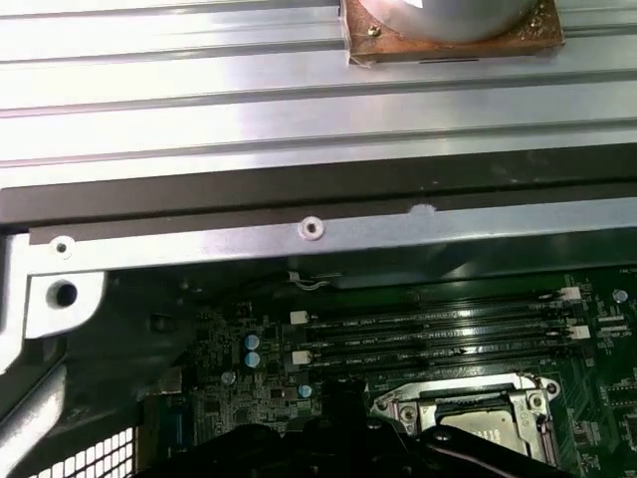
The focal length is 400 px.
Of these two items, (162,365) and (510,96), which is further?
(510,96)

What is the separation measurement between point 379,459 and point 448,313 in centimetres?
14.5

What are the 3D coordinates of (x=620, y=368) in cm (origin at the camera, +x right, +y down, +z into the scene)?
(17.1, 7.0, 22.0)

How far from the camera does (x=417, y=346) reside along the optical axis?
22.1 cm

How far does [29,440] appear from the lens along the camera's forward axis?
0.082 metres

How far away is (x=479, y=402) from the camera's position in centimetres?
21.0

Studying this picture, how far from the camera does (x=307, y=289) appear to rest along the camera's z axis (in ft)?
0.691

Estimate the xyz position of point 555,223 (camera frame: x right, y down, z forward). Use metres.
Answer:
(0.050, -0.004, 0.082)

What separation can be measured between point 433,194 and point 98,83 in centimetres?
28.1

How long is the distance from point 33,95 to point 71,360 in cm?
26.4

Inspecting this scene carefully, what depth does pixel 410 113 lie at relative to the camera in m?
0.274

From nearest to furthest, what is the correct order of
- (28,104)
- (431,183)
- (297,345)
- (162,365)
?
(431,183)
(162,365)
(297,345)
(28,104)

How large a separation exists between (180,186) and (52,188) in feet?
0.086

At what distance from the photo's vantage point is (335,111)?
27.3 centimetres

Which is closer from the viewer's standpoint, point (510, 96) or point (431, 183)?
point (431, 183)

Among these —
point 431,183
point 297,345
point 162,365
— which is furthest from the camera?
point 297,345

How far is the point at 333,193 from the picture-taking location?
81 mm

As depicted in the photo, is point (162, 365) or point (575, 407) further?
point (575, 407)

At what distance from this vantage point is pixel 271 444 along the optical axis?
0.333 ft

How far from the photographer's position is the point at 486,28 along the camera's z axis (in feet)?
0.909

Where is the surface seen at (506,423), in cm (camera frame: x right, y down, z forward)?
(9.9, 9.4, 20.5)

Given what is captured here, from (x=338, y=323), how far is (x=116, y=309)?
0.136 metres
